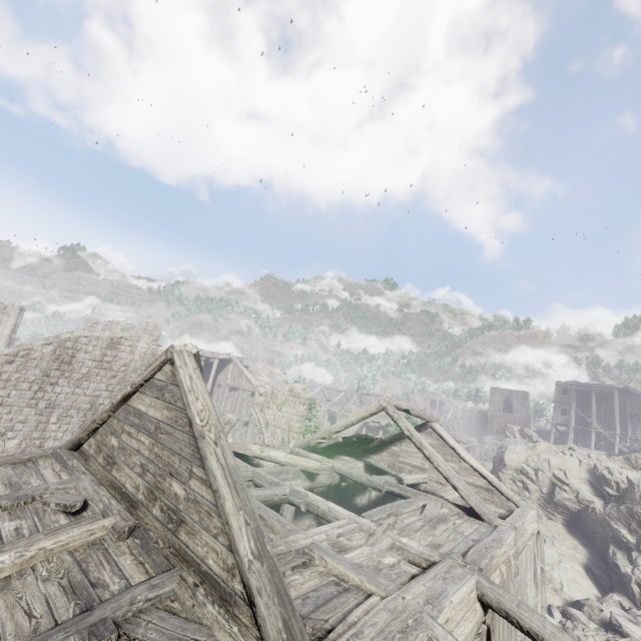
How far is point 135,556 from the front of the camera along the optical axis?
4.94 m

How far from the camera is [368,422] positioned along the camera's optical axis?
40750 mm

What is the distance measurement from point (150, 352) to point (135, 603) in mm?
22628

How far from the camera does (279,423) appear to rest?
17.8 m

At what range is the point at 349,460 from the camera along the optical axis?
15.8 metres

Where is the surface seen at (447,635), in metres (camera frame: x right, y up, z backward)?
(1.74, -4.34, -4.41)

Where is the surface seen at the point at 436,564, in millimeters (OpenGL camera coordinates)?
(2260, -4765, -6262)

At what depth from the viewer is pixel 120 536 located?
5195 millimetres

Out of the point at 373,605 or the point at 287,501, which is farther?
the point at 287,501

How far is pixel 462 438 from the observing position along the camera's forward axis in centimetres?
3853

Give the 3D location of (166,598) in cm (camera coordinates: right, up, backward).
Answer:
(-203, -367, -423)

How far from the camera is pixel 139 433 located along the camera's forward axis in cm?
649

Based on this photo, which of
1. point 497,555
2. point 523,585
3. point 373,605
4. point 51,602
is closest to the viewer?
point 51,602

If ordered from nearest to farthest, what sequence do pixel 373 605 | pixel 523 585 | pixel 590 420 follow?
pixel 373 605
pixel 523 585
pixel 590 420

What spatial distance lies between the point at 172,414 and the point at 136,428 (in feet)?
4.62

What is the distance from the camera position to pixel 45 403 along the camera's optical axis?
20.2 meters

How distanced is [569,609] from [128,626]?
18371mm

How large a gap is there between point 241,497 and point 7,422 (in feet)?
74.6

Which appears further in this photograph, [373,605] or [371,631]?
[373,605]

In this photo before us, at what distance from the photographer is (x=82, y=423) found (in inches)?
856

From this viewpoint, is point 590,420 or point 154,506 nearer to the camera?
point 154,506

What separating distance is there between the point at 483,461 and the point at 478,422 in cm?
1723

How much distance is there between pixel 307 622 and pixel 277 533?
2.48 metres
